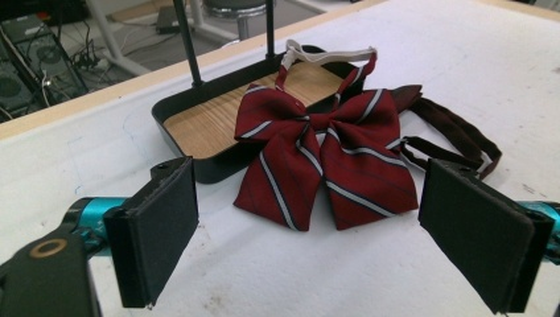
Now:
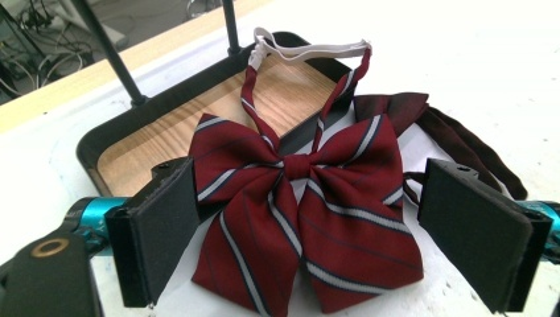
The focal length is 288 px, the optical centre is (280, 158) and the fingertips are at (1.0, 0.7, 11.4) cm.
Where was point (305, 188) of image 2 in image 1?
[325, 135]
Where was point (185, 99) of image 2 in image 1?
[230, 88]
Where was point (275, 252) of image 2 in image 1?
[303, 174]
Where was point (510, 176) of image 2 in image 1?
[489, 143]
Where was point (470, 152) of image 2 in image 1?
[458, 128]
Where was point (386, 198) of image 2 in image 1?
[387, 144]
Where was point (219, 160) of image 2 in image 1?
[260, 114]
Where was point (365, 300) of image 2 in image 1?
[372, 221]
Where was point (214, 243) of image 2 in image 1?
[254, 174]
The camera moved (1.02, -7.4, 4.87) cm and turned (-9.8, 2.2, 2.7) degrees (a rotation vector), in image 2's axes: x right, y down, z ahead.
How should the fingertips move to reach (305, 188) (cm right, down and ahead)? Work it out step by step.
Same point in image 1: (325, 135)
Lens distortion: small
With the camera's turn undone = (325, 135) rotated by (9.8, -2.2, -2.7) degrees = (313, 83)
Shift in y = 83 - 188 = -105 px
Pixels from centre = 83 - 158 = -75 px
Depth = (focal length * move down - pixels from centre * move ahead) / shift = (288 * (-7.4) - (-75) * 4.87) / (-105) = (-2131.2 - (-365.25)) / (-105) = -1765.95 / (-105) = 16.8 cm
Right of the camera = (x - centre x) * depth / focal length = (305 - 280) * 16.8 / 288 = 1.5 cm
Down from the camera = (y - centre y) * depth / focal length = (188 - 158) * 16.8 / 288 = 1.8 cm
From the fingertips = (right, down, depth) - fingertips = (1.5, 1.8, 16.8) - (1.0, 0.7, 11.4) = (0.5, 1.1, 5.4) cm
Between the fingers? no
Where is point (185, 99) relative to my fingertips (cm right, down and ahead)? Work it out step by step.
Same point in image 1: (230, 88)
Lens distortion: small
With the camera's turn undone = (230, 88) rotated by (9.8, -2.2, -2.7) degrees = (211, 35)
Shift in y = 35 - 99 = -64 px
Pixels from centre = 35 - 158 = -123 px
Depth = (focal length * move down - pixels from centre * move ahead) / shift = (288 * (-7.4) - (-123) * 4.87) / (-64) = (-2131.2 - (-599.01)) / (-64) = -1532.19 / (-64) = 23.9 cm
Right of the camera = (x - centre x) * depth / focal length = (185 - 280) * 23.9 / 288 = -7.9 cm
Down from the camera = (y - centre y) * depth / focal length = (99 - 158) * 23.9 / 288 = -4.9 cm
From the fingertips = (right, down, depth) - fingertips = (-7.9, -4.9, 23.9) - (1.0, 0.7, 11.4) = (-8.9, -5.6, 12.5) cm
Between the fingers? no
